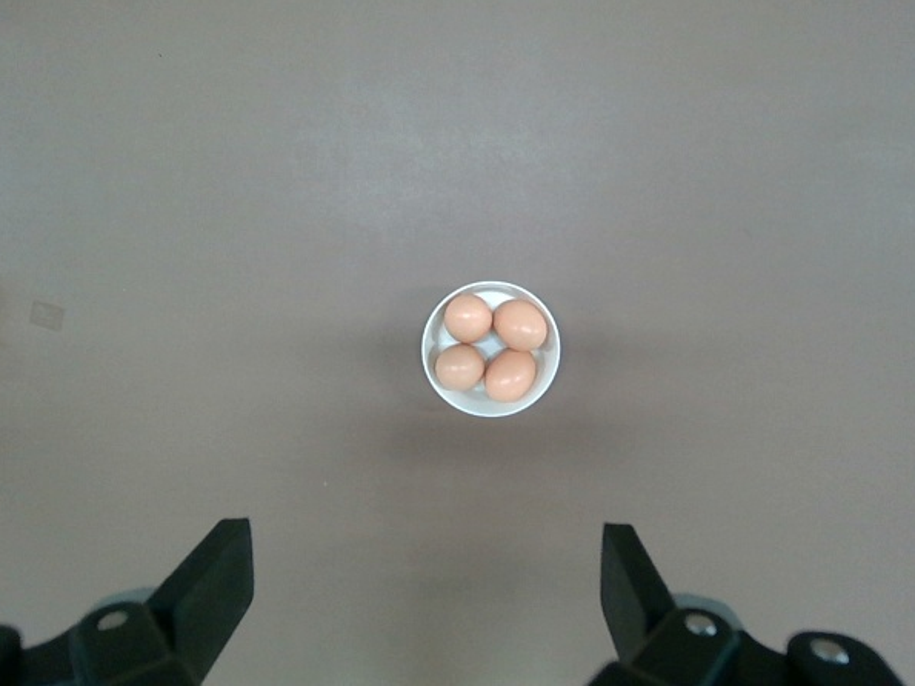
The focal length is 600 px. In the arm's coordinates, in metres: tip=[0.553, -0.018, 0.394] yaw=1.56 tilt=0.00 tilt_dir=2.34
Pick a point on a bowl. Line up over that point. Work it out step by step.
Bowl: at (475, 402)
Where the gripper would land: (454, 341)
Offset right in the image: about 0.019 m
Offset up in the image: about -0.056 m
Image right, in the arm's axes = (cos(yaw), sin(yaw)) = (cos(1.56), sin(1.56)) = (0.011, 1.000)
Image up, in the arm's axes = (-sin(yaw), cos(yaw)) = (-1.000, 0.011)
Move = offset right * image right + offset up * image up = 0.019 * (0.011, 1.000) + (-0.056) * (-1.000, 0.011) = (0.056, 0.018) m
Goal = tip + move = (0.553, -0.018) + (0.056, 0.018) = (0.609, 0.000) m
Length of the move = sqrt(0.056^2 + 0.018^2) = 0.059 m
Lined up to begin with (within 0.02 m)? 0.059 >= 0.02, so no
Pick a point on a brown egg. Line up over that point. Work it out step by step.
Brown egg: at (509, 374)
Where the gripper would land: (454, 341)
Offset right in the image: about 0.048 m
Offset up in the image: about -0.028 m
Image right, in the arm's axes = (cos(yaw), sin(yaw)) = (cos(1.56), sin(1.56)) = (0.011, 1.000)
Image up, in the arm's axes = (-sin(yaw), cos(yaw)) = (-1.000, 0.011)
Move = offset right * image right + offset up * image up = 0.048 * (0.011, 1.000) + (-0.028) * (-1.000, 0.011) = (0.029, 0.048) m
Goal = tip + move = (0.553, -0.018) + (0.029, 0.048) = (0.582, 0.030) m
Length of the move = sqrt(0.029^2 + 0.048^2) = 0.056 m
Lined up to begin with (within 0.02 m)? 0.056 >= 0.02, so no
